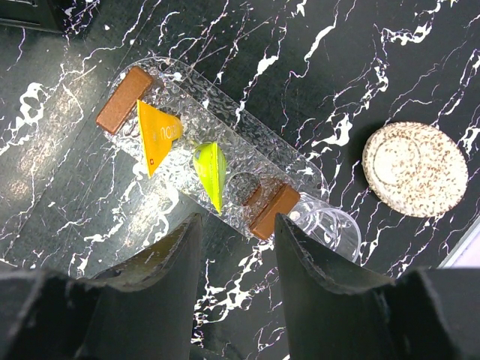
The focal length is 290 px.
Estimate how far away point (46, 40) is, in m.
0.292
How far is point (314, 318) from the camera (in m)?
0.069
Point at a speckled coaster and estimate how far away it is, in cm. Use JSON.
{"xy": [415, 170], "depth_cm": 38.7}
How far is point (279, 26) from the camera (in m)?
0.323
